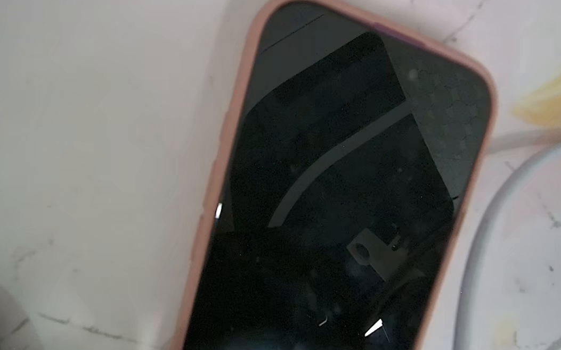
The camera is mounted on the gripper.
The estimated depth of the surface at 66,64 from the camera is 82 mm.
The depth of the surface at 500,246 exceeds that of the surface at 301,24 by 42 mm.
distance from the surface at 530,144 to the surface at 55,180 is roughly 144 mm
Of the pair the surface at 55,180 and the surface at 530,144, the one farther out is the surface at 530,144.
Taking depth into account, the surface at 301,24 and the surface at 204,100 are 29 mm apart.
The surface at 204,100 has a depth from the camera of 91 mm.
